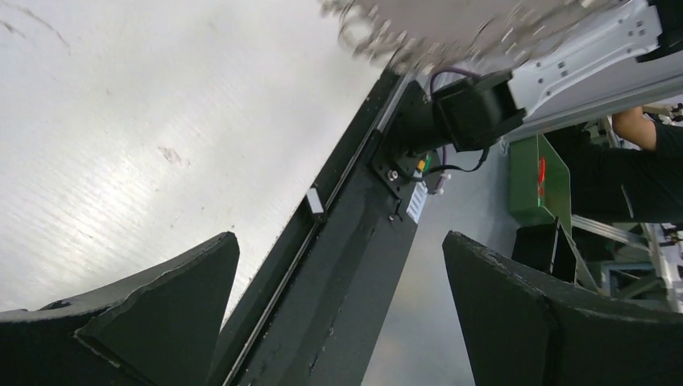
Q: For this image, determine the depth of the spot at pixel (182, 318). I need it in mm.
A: Roughly 98 mm from the viewpoint.
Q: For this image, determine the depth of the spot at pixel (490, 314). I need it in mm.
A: Roughly 104 mm from the viewpoint.
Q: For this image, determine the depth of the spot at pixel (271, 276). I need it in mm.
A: Roughly 312 mm from the viewpoint.
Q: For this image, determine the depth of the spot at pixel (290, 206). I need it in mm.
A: Roughly 339 mm from the viewpoint.
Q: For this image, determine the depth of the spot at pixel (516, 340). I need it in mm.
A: Roughly 87 mm from the viewpoint.
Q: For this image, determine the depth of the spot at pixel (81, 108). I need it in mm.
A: Roughly 236 mm from the viewpoint.
